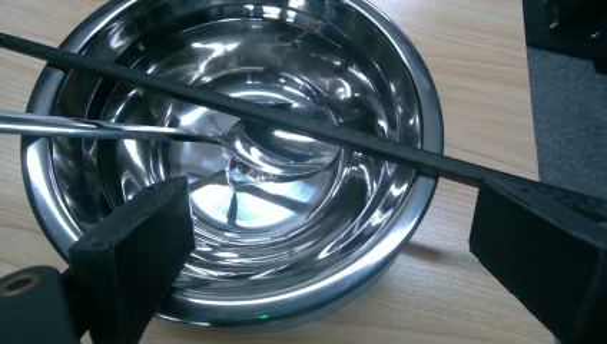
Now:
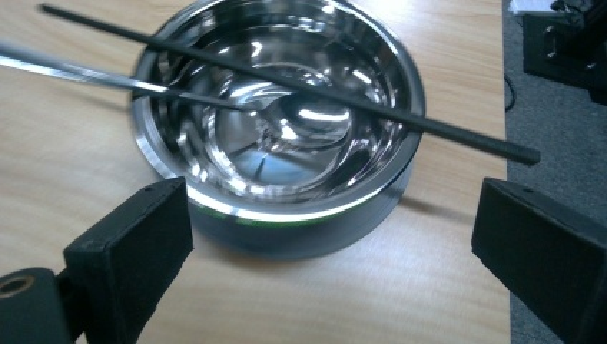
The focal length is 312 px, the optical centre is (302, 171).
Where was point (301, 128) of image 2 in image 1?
[276, 154]
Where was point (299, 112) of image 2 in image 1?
[275, 132]
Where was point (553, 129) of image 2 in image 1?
[557, 105]
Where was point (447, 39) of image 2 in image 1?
[456, 21]
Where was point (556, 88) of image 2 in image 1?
[559, 60]
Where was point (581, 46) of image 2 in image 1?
[586, 14]
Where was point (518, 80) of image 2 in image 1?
hidden
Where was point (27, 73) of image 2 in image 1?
out of view
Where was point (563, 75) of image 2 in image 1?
[566, 46]
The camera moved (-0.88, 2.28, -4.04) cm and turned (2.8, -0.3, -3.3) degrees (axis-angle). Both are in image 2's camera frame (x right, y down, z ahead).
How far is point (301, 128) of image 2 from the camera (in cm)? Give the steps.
In image 1: (276, 154)
Lens distortion: small
Corrected for the turn = (276, 154) rotated by (-2.8, 0.3, 3.3) degrees = (278, 168)
Parallax in y = 168 - 128 = 40 px
Pixels from centre = 168 - 171 = -3 px
Depth = (focal length × move down - pixels from centre × move ahead) / parallax = (312 × 2.28 - (-3) × (-4.04)) / 40 = (711.36 - 12.12) / 40 = 699.24 / 40 = 17.5 cm
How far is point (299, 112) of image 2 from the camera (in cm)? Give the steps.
In image 1: (275, 132)
Lens distortion: small
Corrected for the turn = (275, 132) rotated by (-2.8, 0.3, 3.3) degrees = (279, 146)
Parallax in y = 146 - 112 = 34 px
Pixels from centre = 146 - 171 = -25 px
Depth = (focal length × move down - pixels from centre × move ahead) / parallax = (312 × 2.28 - (-25) × (-4.04)) / 34 = (711.36 - 101) / 34 = 610.36 / 34 = 18.0 cm
